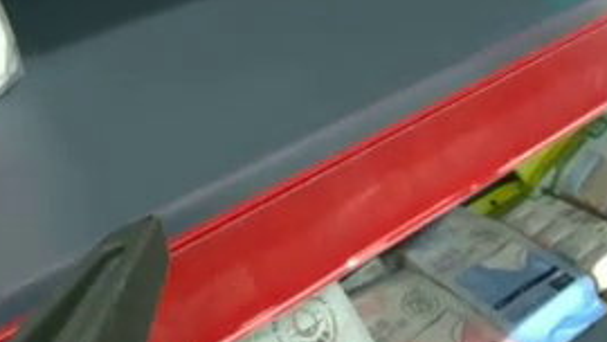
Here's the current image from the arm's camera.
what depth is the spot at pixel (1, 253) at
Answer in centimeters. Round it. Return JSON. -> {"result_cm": 24}
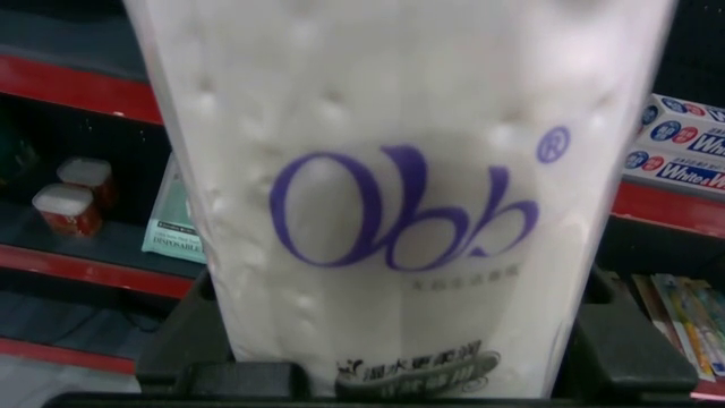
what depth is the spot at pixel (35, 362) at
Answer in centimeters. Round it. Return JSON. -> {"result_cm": 99}
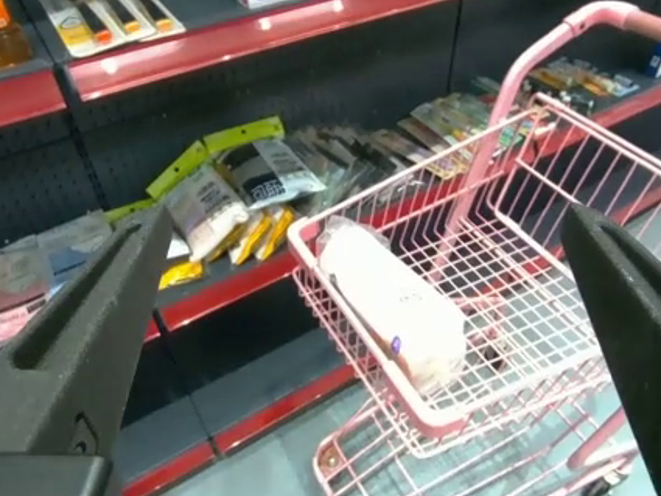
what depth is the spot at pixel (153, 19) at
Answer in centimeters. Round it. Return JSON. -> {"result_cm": 60}
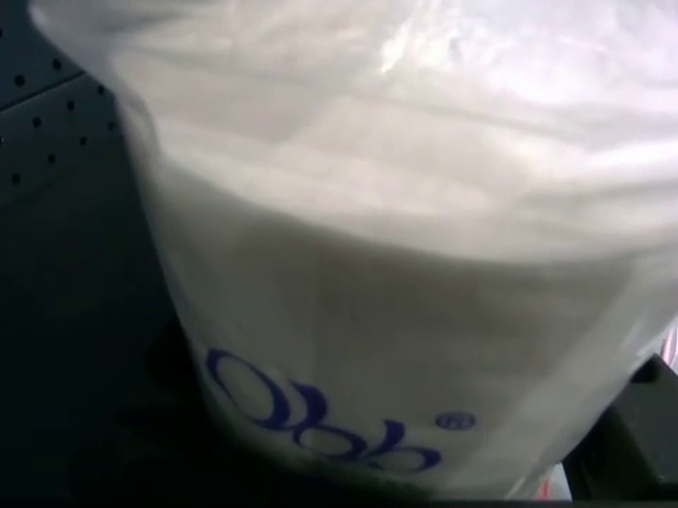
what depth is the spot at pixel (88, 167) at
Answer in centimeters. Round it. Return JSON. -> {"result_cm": 31}
